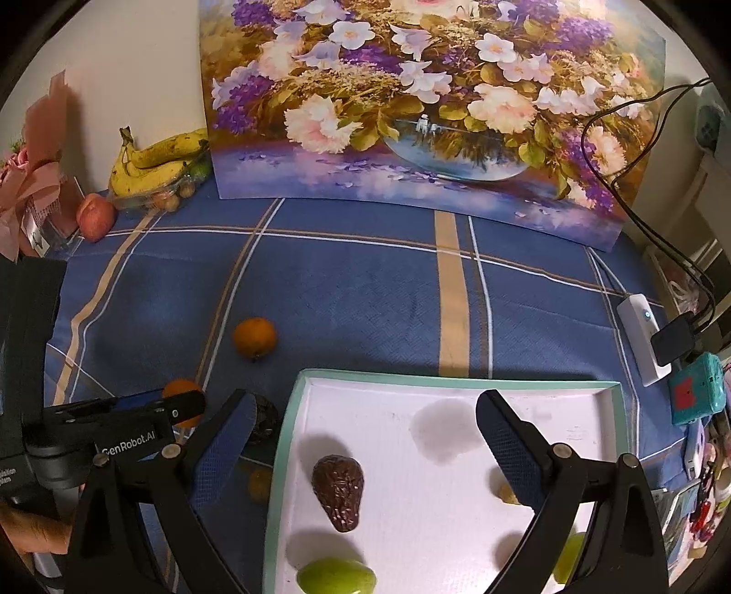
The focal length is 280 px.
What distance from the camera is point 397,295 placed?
248 millimetres

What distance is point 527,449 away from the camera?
6.9 centimetres

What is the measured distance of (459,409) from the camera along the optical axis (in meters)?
0.199

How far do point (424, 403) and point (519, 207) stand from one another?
0.861ft

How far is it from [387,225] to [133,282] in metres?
0.315

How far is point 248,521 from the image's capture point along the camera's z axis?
15.2cm

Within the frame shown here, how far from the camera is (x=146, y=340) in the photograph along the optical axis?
8.68 inches

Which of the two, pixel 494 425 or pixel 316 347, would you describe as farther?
pixel 316 347

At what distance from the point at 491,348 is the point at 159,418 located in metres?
0.241

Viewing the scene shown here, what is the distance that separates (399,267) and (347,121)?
170 millimetres

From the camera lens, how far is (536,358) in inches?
8.56

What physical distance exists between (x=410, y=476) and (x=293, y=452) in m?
0.084

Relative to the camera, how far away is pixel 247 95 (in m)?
0.226

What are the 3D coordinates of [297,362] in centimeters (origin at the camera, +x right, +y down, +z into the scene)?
(-5.4, 3.8, 21.7)

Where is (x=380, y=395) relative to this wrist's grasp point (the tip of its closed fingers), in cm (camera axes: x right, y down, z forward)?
(1.1, 2.4, 7.5)

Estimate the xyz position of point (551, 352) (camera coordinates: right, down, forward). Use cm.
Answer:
(17.5, 3.7, 22.0)

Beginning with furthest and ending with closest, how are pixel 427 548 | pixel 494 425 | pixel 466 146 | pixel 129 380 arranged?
pixel 466 146
pixel 129 380
pixel 427 548
pixel 494 425

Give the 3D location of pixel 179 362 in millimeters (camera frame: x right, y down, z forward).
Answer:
(-167, 44, 212)

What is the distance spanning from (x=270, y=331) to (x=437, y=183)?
240 mm

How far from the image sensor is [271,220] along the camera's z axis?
0.302m

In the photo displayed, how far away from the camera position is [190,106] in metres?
0.278

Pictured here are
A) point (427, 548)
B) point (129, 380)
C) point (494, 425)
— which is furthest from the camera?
point (129, 380)

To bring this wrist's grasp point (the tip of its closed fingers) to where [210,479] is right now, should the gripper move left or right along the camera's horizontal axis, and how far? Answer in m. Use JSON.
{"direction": "left", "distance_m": 0.048}

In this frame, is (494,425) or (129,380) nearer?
(494,425)

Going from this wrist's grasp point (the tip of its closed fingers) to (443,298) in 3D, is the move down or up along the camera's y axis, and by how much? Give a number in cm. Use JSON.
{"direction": "up", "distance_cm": 5.0}

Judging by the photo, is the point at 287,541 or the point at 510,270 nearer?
the point at 287,541

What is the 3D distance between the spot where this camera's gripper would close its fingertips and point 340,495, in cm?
7.9
